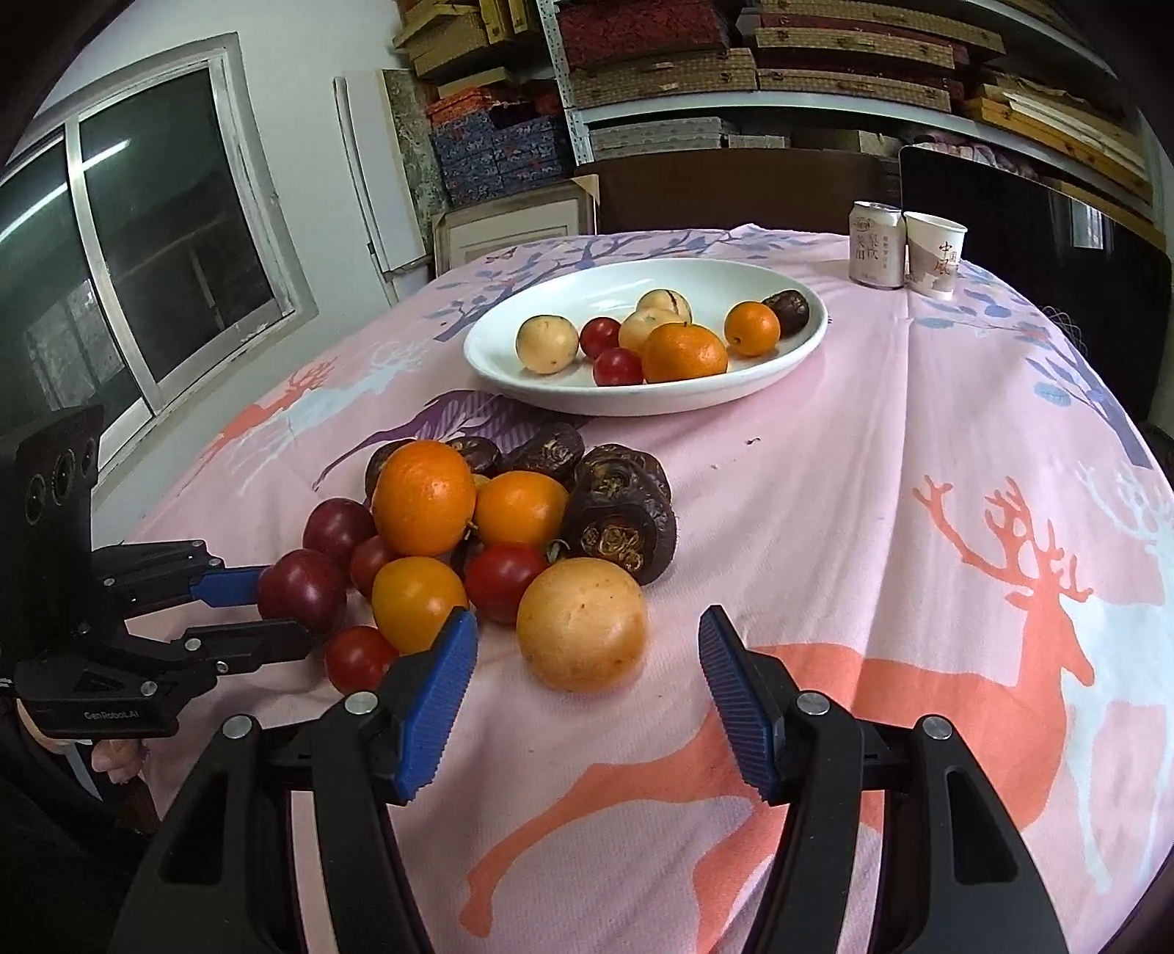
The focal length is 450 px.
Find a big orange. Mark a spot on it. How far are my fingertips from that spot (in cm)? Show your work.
Where the fingertips would meet: pixel (594, 624), depth ≈ 12.9 cm
Big orange: pixel (425, 492), depth ≈ 15.3 cm
Forward = object depth - fingertip depth = 15.3 - 12.9 = 2.4 cm
Right of the fingertips ≈ -5.9 cm
Down from the fingertips ≈ -3.9 cm
Distance = √(forward² + right² + down²) = √(2.4² + (-5.9)² + (-3.9)²) = 7.5 cm
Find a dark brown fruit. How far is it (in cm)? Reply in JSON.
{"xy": [789, 306], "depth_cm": 26.5}
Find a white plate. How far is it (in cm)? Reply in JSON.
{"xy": [715, 286], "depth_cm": 35.2}
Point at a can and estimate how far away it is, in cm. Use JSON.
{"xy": [874, 227], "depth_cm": 32.4}
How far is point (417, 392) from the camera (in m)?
0.346
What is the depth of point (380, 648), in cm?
14.5
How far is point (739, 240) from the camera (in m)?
0.524
